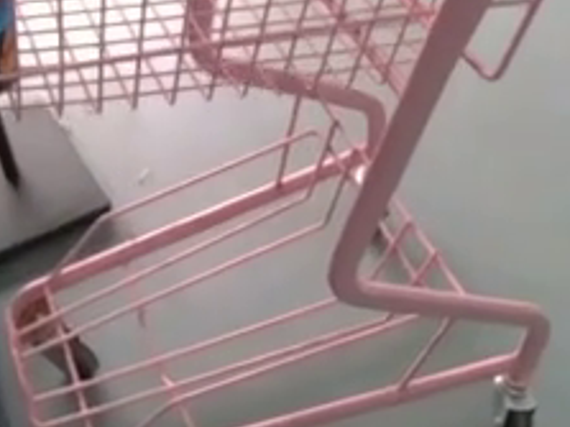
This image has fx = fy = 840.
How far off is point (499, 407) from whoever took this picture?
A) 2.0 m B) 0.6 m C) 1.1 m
C) 1.1 m
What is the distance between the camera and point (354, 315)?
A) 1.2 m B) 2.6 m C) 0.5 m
A) 1.2 m
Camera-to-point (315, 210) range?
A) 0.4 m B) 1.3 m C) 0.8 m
B) 1.3 m
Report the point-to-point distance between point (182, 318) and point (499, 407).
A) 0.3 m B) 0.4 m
B) 0.4 m
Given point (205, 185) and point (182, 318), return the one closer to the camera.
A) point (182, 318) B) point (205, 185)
A) point (182, 318)
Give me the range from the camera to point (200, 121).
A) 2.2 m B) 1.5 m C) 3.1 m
B) 1.5 m
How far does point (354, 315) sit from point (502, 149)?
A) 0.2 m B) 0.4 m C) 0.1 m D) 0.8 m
B) 0.4 m
